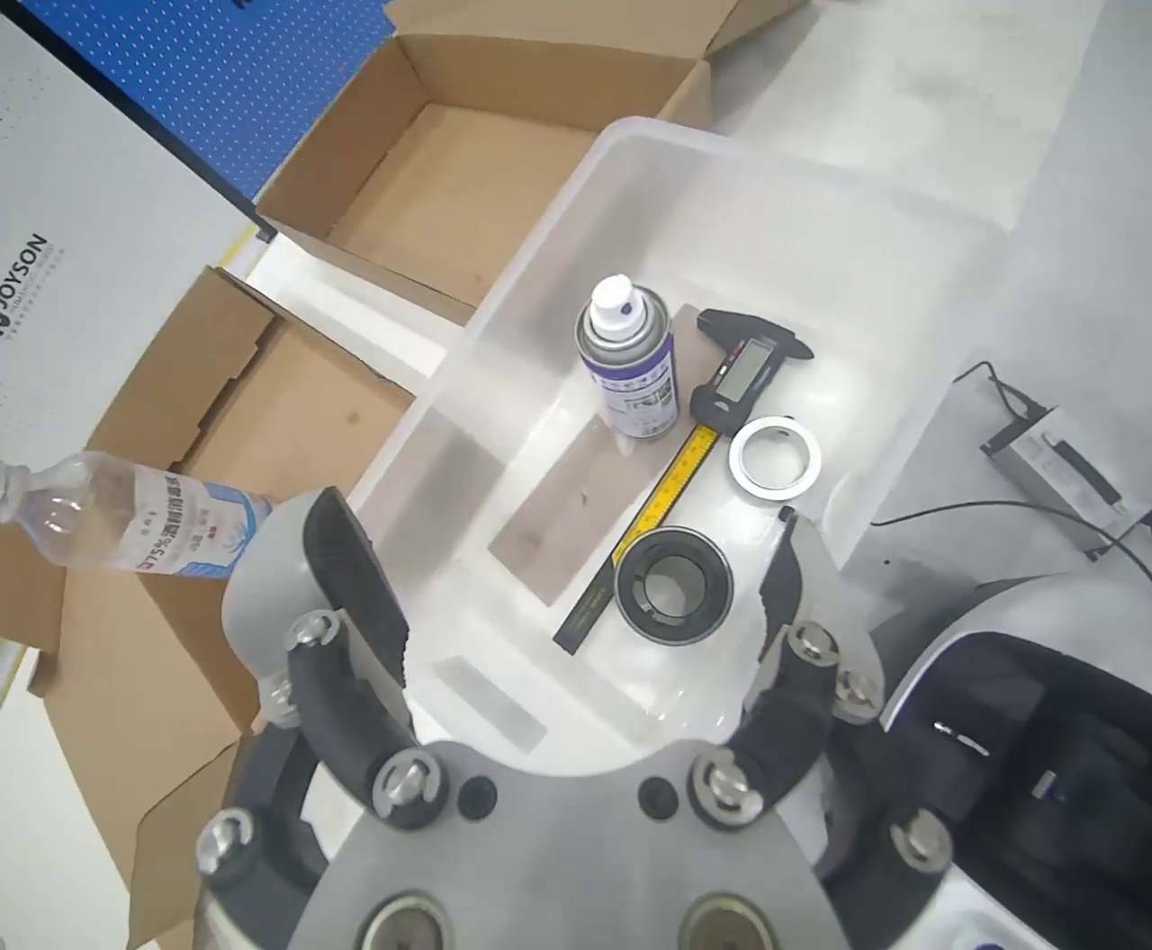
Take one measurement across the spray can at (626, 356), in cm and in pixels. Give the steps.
Actual size ≈ 4.0 cm
Opposite edges: (585, 363), (673, 349)
Apparent size = √((673 − 585)² + (363 − 349)²) = 89 px
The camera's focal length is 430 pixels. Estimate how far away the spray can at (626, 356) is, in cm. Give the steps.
Distance = focal length × actual size ÷ apparent size = 430 × 4.0 ÷ 89 = 19.3 cm
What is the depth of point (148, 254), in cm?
160.8
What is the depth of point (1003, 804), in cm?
50.3
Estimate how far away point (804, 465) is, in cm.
24.4
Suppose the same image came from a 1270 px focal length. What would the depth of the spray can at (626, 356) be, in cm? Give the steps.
Distance = focal length × actual size ÷ apparent size = 1270 × 4.0 ÷ 89 = 57.1 cm
